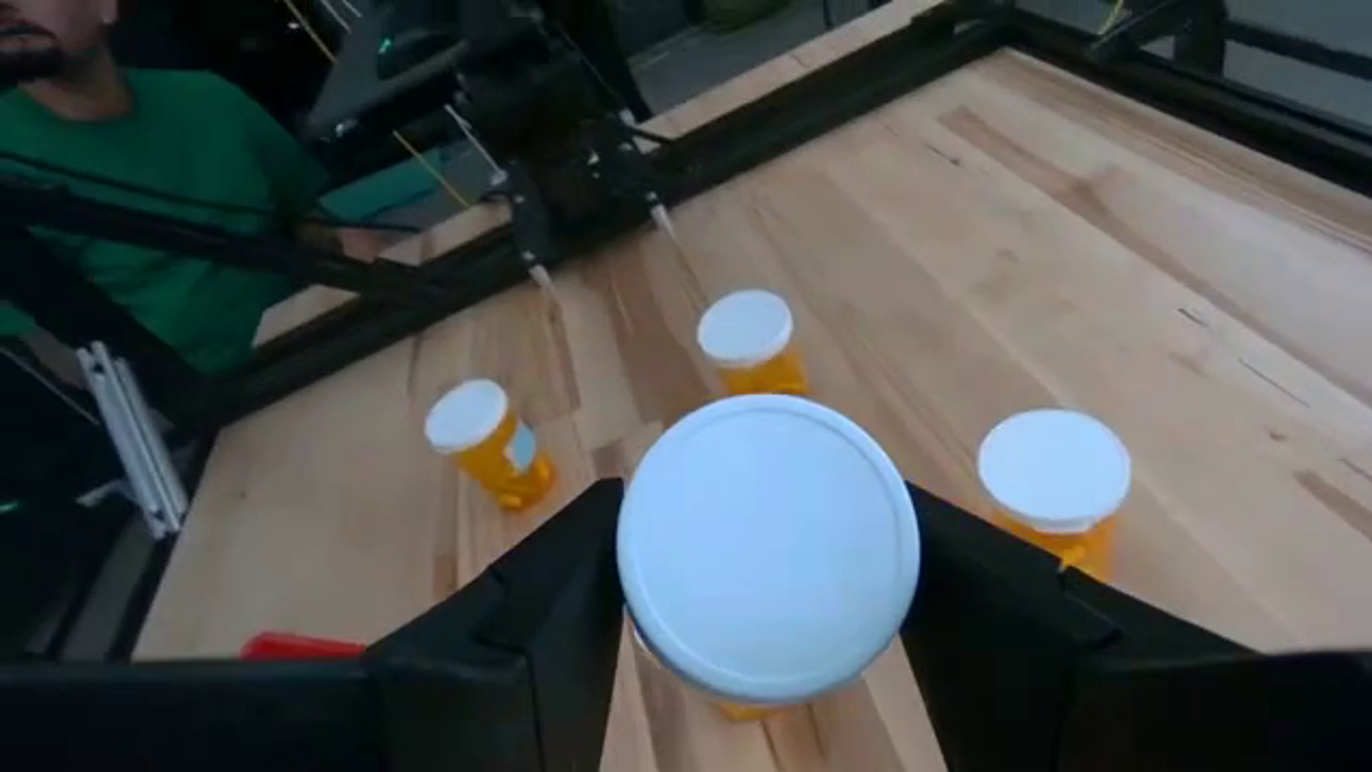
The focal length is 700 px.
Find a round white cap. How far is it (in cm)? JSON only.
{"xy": [744, 322], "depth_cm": 32.9}
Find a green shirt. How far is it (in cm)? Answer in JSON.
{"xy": [198, 146], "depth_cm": 107.7}
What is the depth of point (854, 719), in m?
0.257
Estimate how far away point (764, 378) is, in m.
0.327
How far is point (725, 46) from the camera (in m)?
2.992
